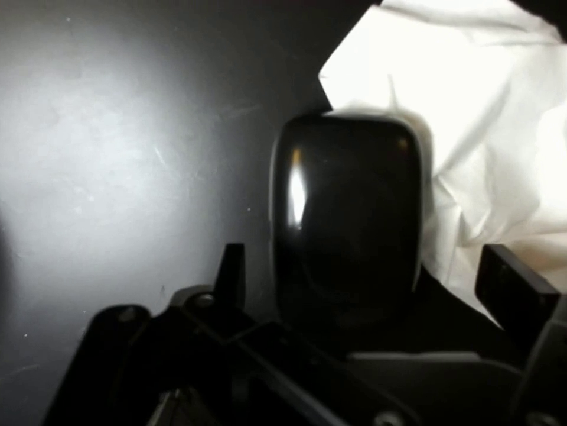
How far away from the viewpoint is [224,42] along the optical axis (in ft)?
0.56

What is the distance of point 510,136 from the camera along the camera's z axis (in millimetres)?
177

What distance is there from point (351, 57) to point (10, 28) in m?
0.13

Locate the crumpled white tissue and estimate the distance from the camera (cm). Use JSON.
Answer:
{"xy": [498, 136], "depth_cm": 17.7}

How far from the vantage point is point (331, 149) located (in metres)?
0.15

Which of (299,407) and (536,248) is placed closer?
(299,407)

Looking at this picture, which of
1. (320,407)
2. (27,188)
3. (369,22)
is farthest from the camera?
(27,188)

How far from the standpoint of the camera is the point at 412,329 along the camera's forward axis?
20.5 centimetres

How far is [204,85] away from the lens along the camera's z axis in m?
0.18

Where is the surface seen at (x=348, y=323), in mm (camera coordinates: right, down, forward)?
(25, 42, 166)

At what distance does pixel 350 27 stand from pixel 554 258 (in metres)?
0.13

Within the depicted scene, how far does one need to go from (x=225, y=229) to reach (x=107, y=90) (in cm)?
7.5

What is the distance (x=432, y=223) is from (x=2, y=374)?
21.2cm

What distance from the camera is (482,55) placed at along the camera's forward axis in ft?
0.55

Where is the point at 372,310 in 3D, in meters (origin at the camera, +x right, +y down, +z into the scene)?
(0.033, 0.037, 0.163)

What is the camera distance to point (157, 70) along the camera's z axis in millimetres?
174

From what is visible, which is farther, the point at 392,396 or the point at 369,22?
the point at 369,22

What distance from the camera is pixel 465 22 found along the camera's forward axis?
0.16 metres
